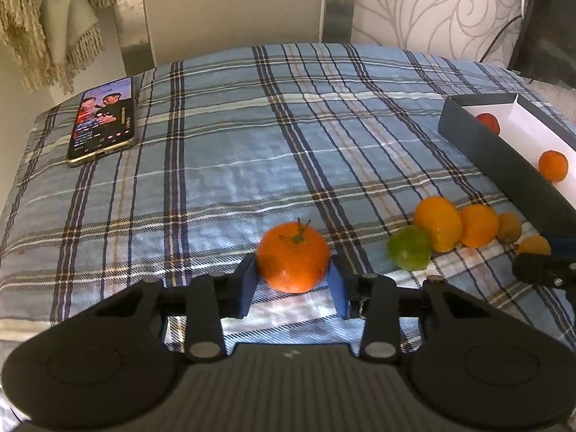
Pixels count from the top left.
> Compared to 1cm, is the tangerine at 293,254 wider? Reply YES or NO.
YES
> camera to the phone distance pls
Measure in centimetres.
About 25.3cm
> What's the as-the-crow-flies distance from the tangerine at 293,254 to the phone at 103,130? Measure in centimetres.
About 24.4cm
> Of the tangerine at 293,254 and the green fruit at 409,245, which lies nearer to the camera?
The tangerine
